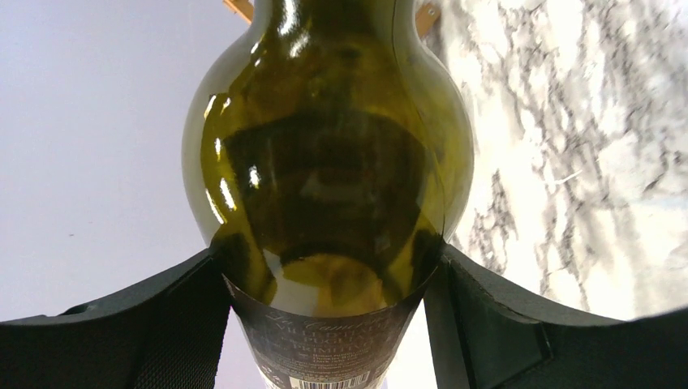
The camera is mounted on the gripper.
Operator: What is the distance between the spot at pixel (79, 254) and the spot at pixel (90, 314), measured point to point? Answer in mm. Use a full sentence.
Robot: The direct distance between the spot at pixel (79, 254) and the spot at pixel (90, 314) works out to 601 mm.
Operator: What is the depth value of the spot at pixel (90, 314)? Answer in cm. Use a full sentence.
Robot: The spot at pixel (90, 314) appears at a camera distance of 7 cm.
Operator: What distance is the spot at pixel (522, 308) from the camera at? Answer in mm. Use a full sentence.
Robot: From the lens, the spot at pixel (522, 308) is about 73 mm away.
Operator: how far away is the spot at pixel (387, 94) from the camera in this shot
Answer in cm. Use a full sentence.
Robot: In camera coordinates, the spot at pixel (387, 94) has a depth of 7 cm.
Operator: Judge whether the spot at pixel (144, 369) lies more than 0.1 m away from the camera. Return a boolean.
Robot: False
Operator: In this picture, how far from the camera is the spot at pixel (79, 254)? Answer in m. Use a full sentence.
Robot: The camera is separated from the spot at pixel (79, 254) by 0.54 m.
